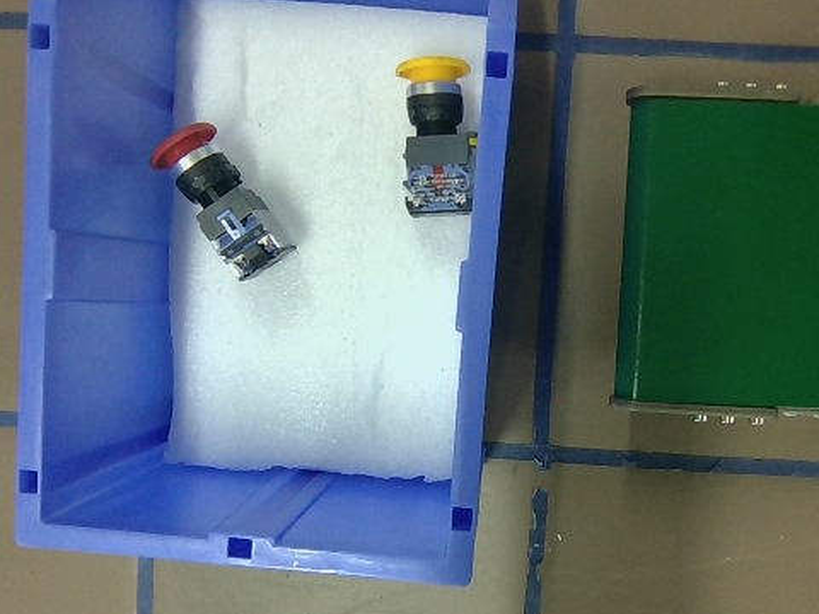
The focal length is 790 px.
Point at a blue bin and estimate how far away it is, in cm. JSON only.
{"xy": [98, 490], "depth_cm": 38.3}
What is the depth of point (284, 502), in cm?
39.5
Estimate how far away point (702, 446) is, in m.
0.465
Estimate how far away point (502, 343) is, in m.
0.465
